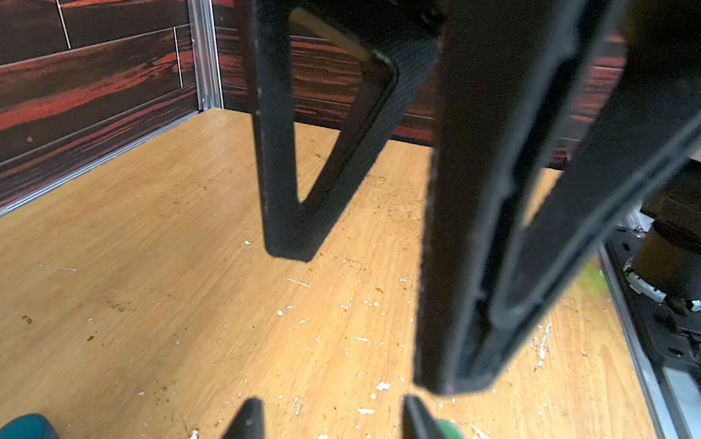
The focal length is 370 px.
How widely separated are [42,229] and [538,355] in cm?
54.3

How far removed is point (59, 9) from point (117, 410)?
1.617ft

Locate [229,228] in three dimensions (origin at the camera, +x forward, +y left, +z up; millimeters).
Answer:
(444, 148, -10)

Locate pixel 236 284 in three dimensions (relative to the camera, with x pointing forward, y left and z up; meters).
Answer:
(0.373, 0.117, -0.062)

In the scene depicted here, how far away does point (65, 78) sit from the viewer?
491mm

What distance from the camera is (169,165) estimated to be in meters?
0.554

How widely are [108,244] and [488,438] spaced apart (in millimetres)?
411

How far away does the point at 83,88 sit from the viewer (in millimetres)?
521

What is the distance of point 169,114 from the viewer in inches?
27.66

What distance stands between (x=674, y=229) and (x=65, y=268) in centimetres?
59.5

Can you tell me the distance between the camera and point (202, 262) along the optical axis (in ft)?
1.292

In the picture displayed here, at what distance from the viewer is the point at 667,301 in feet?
1.252

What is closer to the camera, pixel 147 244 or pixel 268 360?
pixel 268 360

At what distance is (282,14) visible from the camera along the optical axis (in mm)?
84

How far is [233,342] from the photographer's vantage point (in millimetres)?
321

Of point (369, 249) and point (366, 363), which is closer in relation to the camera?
point (366, 363)

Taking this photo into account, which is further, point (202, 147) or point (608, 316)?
point (202, 147)

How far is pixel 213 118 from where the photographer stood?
0.710m

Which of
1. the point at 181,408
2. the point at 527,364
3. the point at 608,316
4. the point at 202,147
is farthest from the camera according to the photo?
the point at 202,147

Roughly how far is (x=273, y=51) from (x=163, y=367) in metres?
0.291

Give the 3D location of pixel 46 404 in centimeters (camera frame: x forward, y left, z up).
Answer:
(26.3, 22.6, -12.8)

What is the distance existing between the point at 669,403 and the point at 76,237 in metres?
0.589

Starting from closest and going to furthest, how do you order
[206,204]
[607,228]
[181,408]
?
[607,228] < [181,408] < [206,204]
